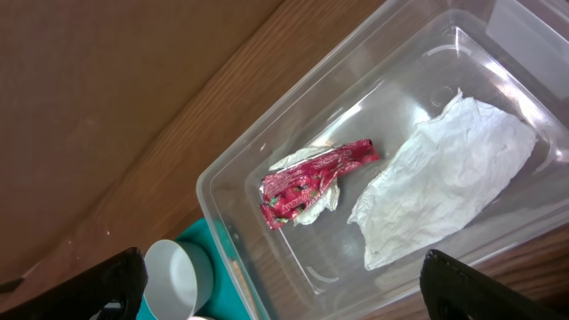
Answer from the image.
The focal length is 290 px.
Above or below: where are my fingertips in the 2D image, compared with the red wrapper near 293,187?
below
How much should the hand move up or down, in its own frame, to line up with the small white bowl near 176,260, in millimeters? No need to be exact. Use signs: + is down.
268
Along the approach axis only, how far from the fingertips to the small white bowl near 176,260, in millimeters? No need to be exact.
278
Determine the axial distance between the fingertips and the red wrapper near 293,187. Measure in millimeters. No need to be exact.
202
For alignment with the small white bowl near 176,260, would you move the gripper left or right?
left
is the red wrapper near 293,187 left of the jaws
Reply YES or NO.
NO
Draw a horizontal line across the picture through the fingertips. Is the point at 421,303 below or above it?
below
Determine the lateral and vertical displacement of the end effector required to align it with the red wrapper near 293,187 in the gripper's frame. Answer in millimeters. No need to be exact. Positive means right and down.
(12, 87)
